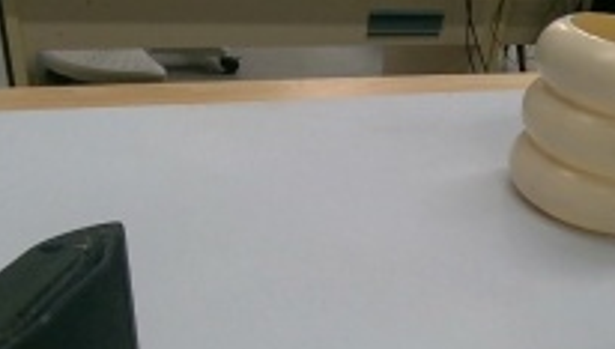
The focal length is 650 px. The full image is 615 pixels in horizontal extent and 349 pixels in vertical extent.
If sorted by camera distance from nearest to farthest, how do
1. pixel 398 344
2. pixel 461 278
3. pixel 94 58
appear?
pixel 398 344
pixel 461 278
pixel 94 58

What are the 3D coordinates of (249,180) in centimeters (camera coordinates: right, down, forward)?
(-3.1, 0.4, 36.1)

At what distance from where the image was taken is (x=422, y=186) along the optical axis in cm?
36.9

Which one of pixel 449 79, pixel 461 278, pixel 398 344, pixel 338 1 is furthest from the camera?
pixel 338 1

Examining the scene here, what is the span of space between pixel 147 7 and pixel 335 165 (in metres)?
1.165

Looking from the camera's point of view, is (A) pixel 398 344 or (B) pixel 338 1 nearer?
(A) pixel 398 344

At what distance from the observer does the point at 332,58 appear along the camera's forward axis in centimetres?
166.2

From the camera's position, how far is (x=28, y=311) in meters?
0.070

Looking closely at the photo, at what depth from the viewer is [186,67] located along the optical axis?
7.062 ft

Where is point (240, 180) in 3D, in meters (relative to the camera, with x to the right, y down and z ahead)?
(-0.036, 0.004, 0.360)

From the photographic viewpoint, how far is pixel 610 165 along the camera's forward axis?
0.315m

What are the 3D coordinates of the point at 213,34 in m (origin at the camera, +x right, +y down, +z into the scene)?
(-0.210, -0.318, 1.519)

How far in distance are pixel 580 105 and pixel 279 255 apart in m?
0.168

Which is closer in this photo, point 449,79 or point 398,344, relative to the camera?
point 398,344

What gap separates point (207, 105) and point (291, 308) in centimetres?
21.6

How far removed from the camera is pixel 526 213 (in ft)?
1.156

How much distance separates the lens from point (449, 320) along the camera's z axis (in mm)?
265

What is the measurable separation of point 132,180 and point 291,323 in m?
0.138

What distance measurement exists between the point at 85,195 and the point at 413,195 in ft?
0.564

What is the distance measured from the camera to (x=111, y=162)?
367mm

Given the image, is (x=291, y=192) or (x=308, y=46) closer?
(x=291, y=192)

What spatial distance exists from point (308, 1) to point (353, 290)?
1347 mm

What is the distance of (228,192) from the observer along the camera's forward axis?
1.142 feet
